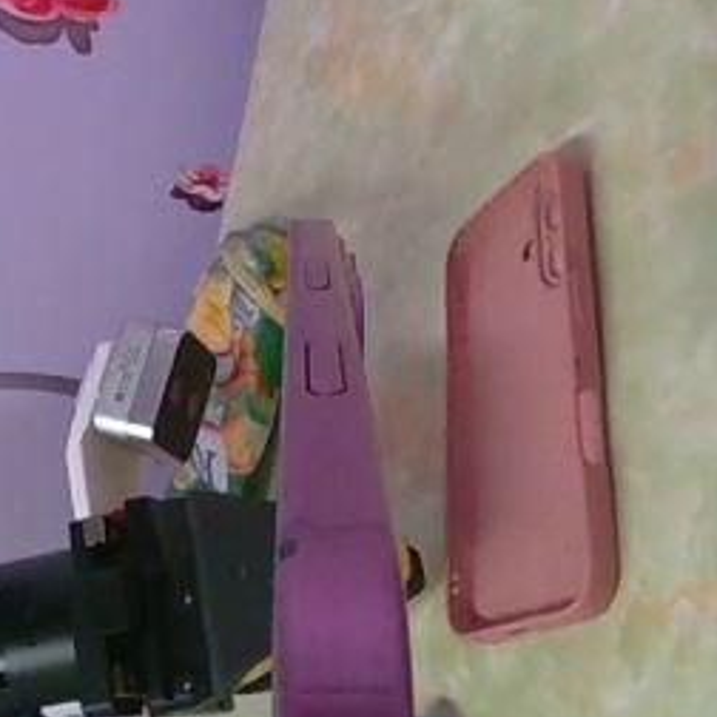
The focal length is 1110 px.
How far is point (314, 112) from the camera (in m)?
0.606
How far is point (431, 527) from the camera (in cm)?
39.7
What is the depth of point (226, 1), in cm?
83.4
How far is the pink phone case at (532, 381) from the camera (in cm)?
36.1
